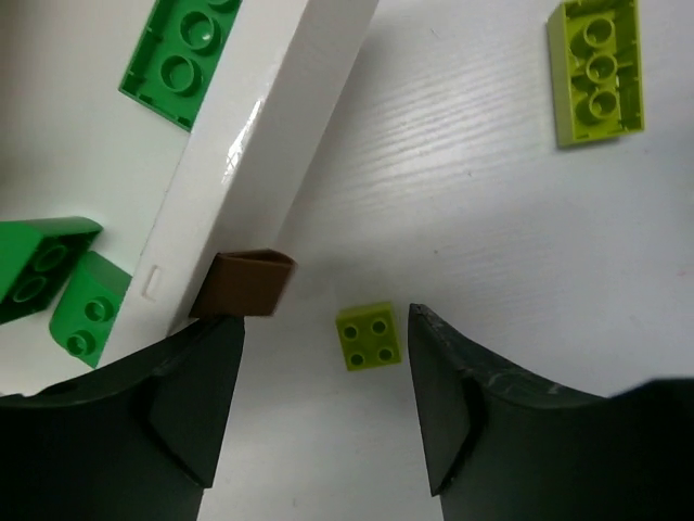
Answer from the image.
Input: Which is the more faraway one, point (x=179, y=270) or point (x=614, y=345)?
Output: Point (x=614, y=345).
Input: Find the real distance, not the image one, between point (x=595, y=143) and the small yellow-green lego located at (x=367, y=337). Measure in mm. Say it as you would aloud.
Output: One hundred fifty-seven millimetres.
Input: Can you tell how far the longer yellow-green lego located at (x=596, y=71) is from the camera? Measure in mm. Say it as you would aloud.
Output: One hundred ninety-nine millimetres.
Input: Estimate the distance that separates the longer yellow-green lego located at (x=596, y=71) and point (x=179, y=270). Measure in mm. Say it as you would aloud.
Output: Two hundred eight millimetres.
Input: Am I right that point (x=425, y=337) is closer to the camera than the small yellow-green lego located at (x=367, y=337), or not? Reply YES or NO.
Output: YES.
